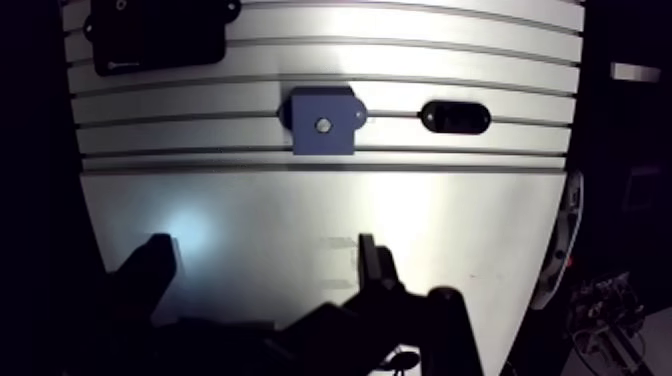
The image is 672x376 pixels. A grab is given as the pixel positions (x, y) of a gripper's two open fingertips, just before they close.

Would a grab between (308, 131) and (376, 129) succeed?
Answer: No

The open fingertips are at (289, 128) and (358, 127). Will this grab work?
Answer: Yes

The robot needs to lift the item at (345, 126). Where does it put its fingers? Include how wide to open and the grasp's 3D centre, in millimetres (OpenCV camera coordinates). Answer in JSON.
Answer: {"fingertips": [[288, 120], [359, 120]], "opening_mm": 90, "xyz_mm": [-10, -98, 476]}

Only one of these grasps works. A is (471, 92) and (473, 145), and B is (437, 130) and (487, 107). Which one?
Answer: A

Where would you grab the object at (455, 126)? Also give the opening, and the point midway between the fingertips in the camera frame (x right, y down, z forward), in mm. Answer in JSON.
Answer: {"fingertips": [[449, 144], [476, 93]], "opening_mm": 83, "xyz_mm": [183, -111, 508]}

